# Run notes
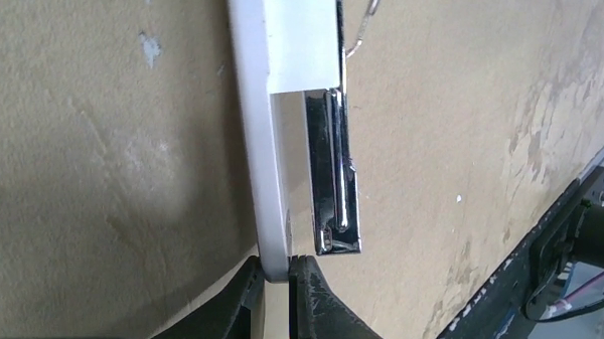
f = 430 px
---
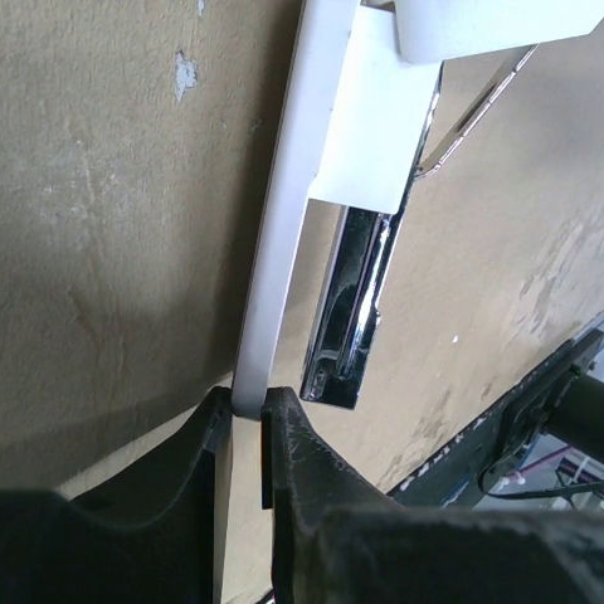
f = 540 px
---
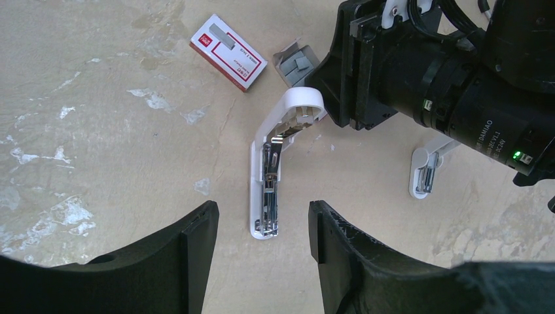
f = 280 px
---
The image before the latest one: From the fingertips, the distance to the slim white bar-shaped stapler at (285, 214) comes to 57 mm.
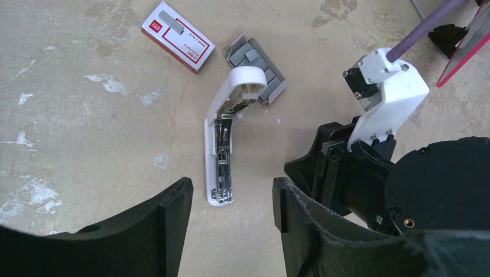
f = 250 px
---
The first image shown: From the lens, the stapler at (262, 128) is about 117 mm away.
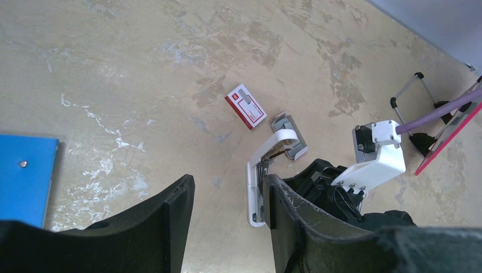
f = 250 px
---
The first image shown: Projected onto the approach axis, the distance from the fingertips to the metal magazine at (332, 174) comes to 13 mm.
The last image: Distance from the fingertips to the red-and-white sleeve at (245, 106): 264 mm.
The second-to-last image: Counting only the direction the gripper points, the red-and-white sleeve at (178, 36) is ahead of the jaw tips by 172 mm.
